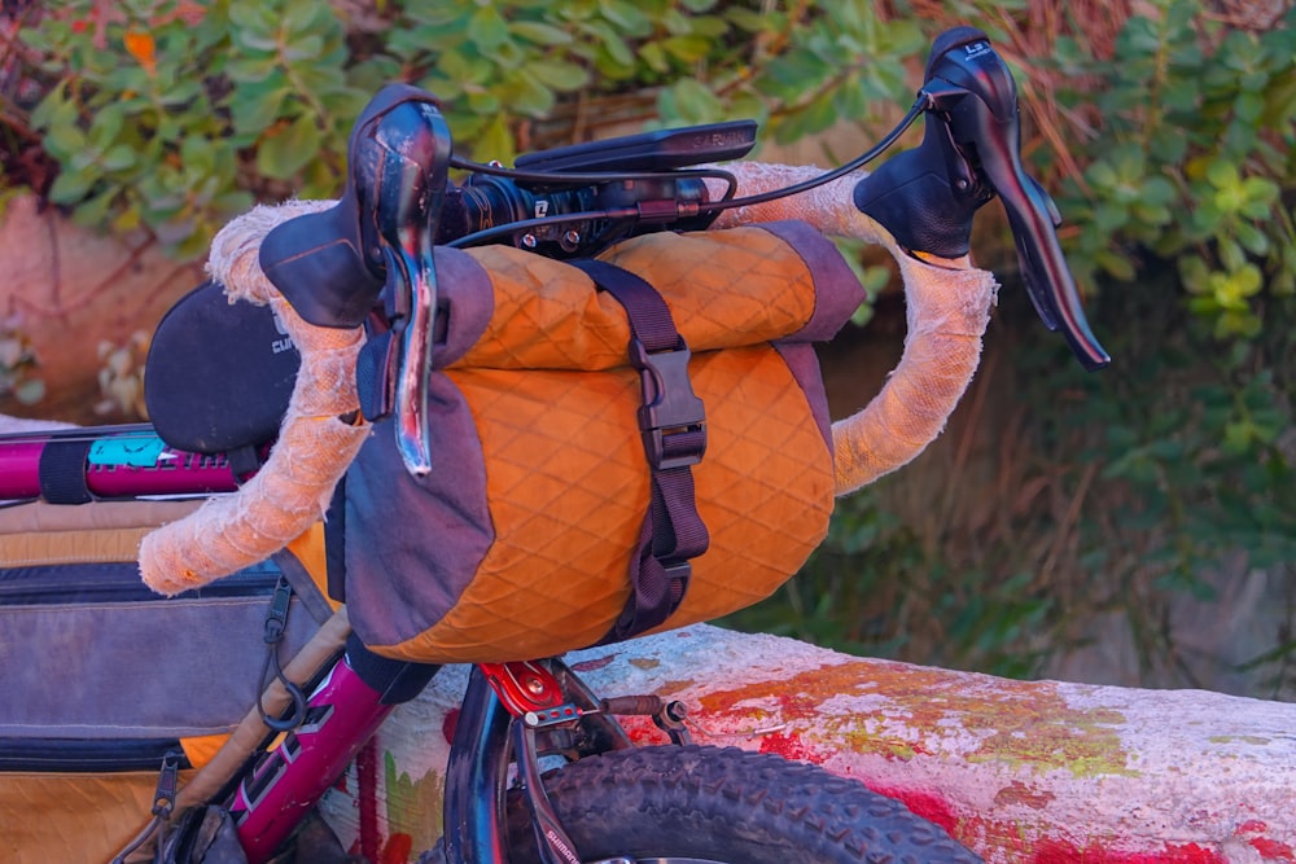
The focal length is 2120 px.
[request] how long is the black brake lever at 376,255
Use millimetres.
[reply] Estimated 170 mm.
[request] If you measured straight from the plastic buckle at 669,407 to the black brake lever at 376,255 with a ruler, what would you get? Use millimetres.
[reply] About 169 mm apart.
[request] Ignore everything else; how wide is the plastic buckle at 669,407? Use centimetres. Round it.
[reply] Close to 3 cm.
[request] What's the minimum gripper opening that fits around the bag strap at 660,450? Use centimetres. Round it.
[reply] That'd be about 3 cm.
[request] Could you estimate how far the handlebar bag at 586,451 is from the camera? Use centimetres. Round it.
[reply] Somewhere near 103 cm.
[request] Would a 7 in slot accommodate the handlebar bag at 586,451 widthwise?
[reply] No
